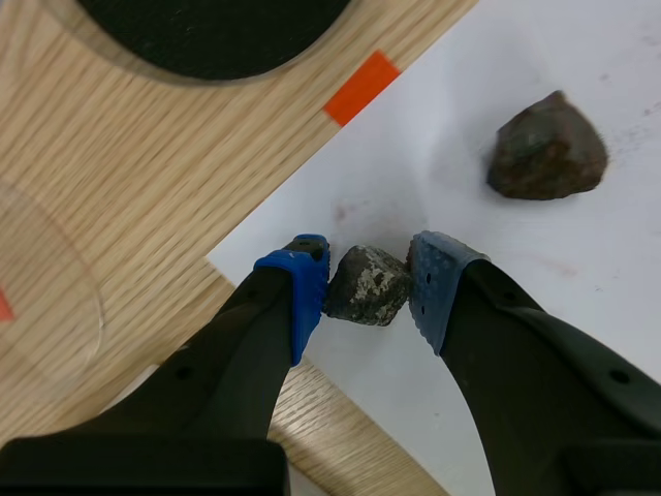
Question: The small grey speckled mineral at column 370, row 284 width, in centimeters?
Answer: 2.3 cm.

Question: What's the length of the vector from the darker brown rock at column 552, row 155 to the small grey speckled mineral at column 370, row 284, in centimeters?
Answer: 5.4 cm.

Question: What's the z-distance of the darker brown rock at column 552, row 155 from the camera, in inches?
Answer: 3.4 in.

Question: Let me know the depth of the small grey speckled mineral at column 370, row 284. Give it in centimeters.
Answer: 11.3 cm.

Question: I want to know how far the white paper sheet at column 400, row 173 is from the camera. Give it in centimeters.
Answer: 11.1 cm.

